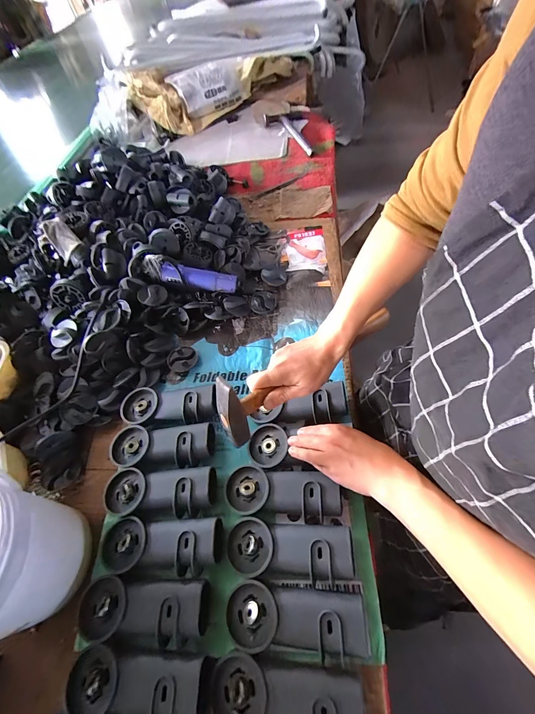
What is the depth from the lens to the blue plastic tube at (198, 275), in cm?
65.1
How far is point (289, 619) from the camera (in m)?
0.330
